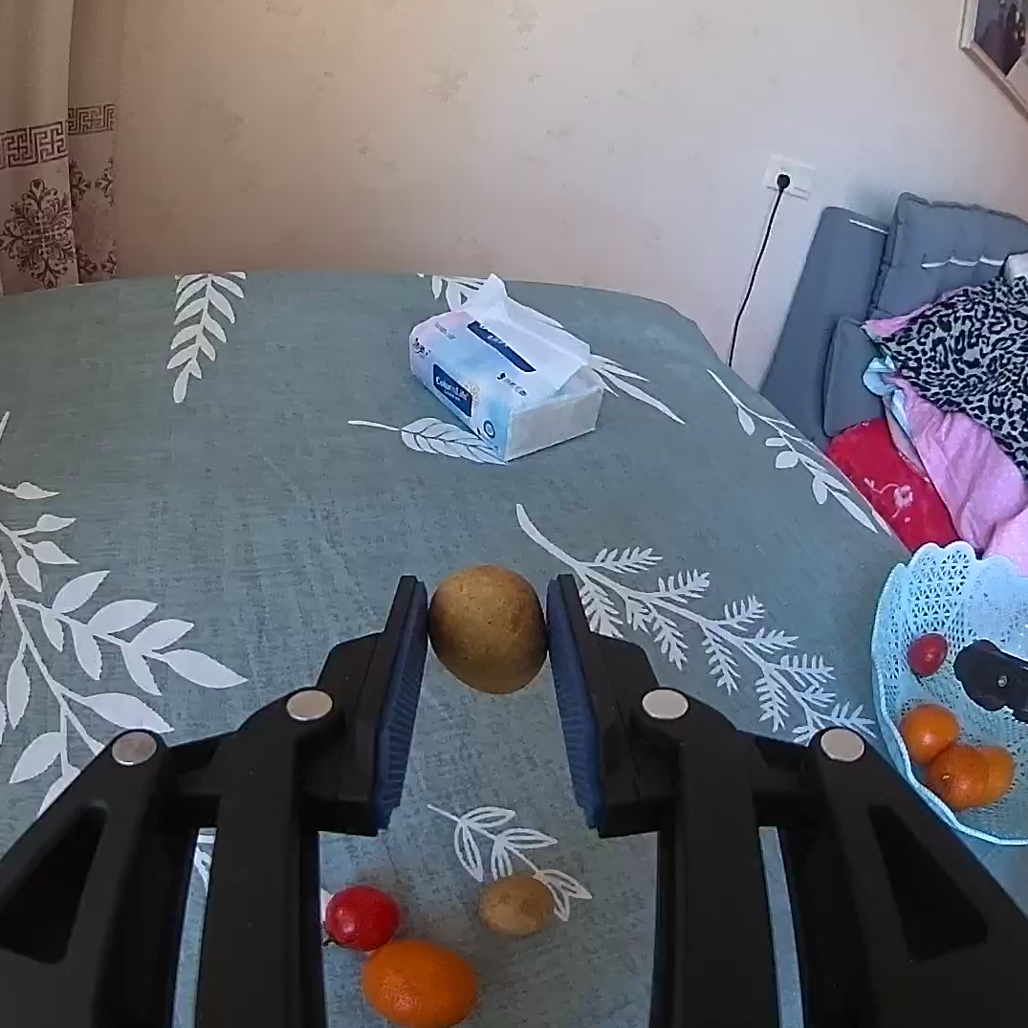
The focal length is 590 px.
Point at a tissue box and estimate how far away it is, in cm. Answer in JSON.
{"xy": [503, 391], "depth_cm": 39.0}
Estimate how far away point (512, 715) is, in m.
0.257
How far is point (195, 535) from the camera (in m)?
0.300
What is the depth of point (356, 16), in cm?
84.0
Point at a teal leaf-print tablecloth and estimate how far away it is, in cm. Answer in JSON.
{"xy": [109, 434], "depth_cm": 34.4}
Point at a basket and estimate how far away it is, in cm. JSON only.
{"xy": [962, 606], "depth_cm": 30.7}
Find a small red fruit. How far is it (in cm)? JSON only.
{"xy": [362, 917], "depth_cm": 15.5}
